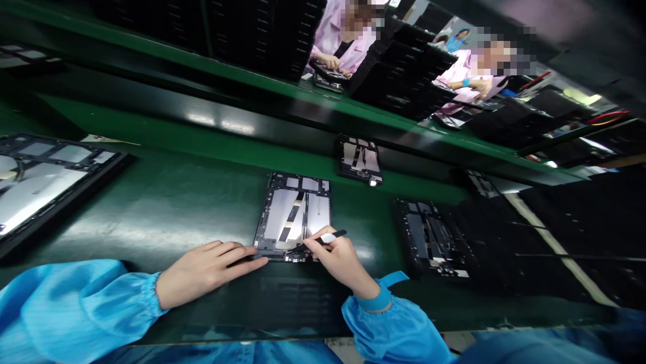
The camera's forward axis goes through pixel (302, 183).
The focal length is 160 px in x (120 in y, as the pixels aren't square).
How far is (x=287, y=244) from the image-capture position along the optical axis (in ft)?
0.983

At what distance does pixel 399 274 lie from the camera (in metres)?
0.262

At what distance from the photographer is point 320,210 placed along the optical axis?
0.365m

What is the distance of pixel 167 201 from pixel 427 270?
0.581 meters

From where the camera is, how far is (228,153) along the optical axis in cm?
42.5

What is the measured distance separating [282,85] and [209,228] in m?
0.828

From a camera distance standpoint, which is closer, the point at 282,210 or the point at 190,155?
the point at 282,210

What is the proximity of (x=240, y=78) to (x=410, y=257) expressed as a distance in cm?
101.2

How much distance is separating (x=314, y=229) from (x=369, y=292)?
0.149 metres

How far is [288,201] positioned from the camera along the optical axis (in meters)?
0.351

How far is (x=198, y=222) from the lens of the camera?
0.298 metres

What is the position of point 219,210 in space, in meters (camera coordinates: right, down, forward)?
(-0.167, 0.072, 0.322)

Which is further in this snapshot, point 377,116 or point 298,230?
point 377,116

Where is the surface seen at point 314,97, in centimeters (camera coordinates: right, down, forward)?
(6.0, -55.5, 79.0)

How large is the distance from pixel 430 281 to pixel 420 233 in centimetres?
13.1

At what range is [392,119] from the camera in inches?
35.20

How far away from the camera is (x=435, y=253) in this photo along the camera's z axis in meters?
0.394

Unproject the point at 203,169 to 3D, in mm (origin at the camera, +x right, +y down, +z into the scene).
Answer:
(-227, -43, 369)

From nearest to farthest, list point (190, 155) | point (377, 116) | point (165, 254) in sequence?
point (165, 254) → point (190, 155) → point (377, 116)

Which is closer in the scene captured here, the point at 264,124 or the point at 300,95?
the point at 264,124

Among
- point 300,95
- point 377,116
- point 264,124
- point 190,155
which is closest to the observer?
point 190,155

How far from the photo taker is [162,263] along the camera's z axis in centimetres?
25.5

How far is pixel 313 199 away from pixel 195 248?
243 millimetres
